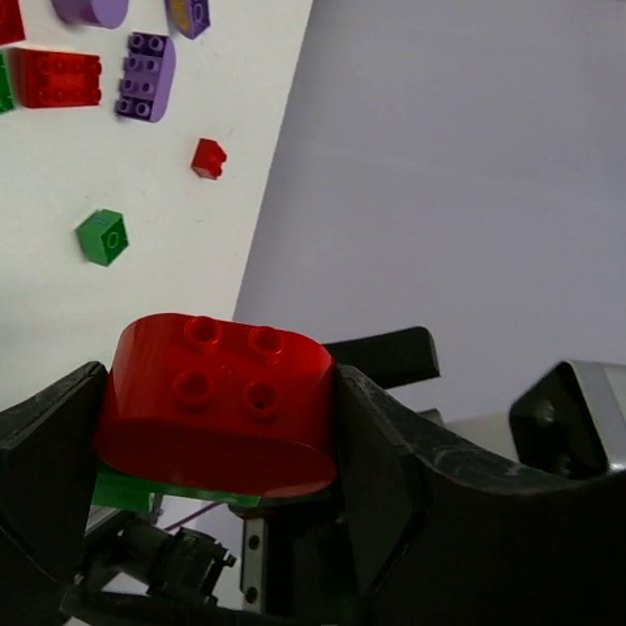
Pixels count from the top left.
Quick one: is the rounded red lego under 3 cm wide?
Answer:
no
